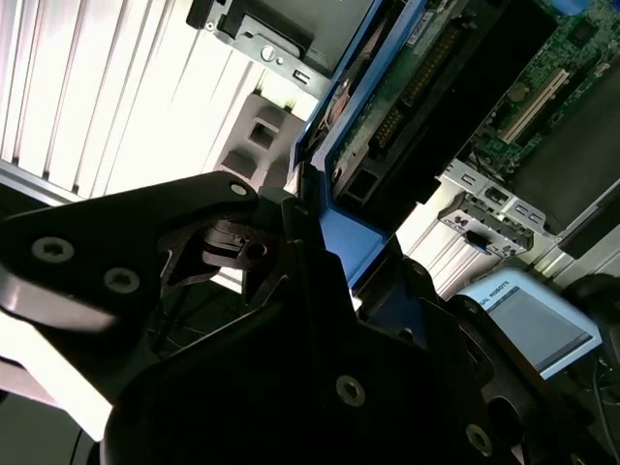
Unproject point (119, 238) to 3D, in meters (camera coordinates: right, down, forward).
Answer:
(-0.038, 0.002, 0.076)

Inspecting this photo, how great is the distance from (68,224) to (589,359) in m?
2.141

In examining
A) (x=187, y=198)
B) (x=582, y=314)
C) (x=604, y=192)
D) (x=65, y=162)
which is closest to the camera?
(x=187, y=198)

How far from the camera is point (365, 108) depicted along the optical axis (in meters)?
0.151

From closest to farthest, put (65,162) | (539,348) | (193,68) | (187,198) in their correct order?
(187,198) → (193,68) → (65,162) → (539,348)

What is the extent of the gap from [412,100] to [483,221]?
0.270 metres

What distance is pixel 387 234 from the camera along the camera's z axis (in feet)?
0.442

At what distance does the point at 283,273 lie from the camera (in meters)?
0.097

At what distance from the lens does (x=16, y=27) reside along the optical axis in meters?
0.416

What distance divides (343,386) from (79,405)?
4.6cm

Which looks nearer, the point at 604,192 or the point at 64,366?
the point at 64,366

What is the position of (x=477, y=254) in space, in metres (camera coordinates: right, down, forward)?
(0.235, 0.033, 0.532)

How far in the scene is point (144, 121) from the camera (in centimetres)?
46.2

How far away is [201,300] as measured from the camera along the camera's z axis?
1.651 m

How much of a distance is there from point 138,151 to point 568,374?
2096mm

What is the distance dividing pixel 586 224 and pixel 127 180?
50.8cm

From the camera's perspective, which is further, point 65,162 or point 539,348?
point 539,348

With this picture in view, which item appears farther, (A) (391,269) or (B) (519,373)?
(A) (391,269)

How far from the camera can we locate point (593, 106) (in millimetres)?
382

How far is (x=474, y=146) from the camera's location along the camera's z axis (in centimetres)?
43.8

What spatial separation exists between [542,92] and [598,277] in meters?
0.304

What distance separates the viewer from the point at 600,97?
1.247ft

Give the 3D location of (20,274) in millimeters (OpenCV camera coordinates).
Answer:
(-46, 7, 61)
